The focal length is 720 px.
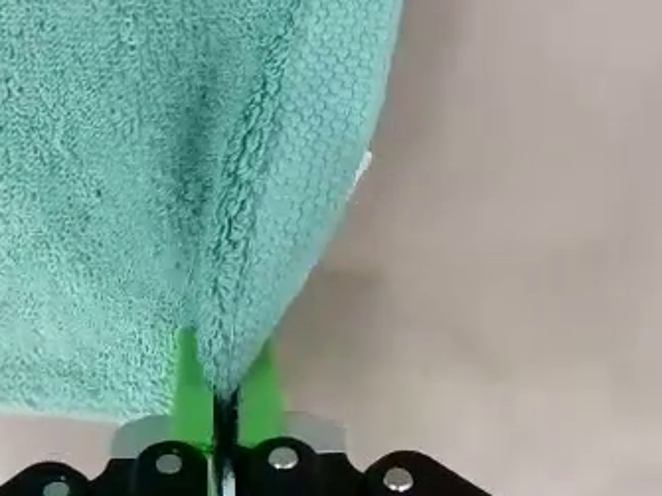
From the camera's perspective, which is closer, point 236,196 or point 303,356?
point 236,196

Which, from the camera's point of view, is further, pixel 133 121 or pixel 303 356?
pixel 303 356

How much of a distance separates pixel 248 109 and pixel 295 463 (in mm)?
66

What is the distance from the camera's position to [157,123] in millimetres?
139

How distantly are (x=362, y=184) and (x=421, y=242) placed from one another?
0.063 feet

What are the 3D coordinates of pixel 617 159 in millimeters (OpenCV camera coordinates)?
(64, -18, 150)

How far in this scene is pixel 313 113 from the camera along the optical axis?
0.427 ft

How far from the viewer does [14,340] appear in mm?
162

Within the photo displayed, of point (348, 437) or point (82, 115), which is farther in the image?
point (348, 437)

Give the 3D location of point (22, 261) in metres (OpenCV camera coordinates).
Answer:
(-0.069, 0.004, 0.151)

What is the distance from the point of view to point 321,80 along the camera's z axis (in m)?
0.128

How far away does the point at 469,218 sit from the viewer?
0.154 meters

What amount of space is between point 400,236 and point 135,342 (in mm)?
66

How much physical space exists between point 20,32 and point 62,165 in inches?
1.15

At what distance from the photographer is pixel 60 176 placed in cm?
14.2

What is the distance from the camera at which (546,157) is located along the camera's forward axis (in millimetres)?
149

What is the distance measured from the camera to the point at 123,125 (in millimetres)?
139

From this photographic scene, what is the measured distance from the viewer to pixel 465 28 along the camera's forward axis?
135mm

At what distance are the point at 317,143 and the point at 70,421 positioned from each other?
0.101m

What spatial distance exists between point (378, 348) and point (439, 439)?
3.5 cm

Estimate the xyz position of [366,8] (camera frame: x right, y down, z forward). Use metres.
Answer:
(0.007, -0.043, 0.125)
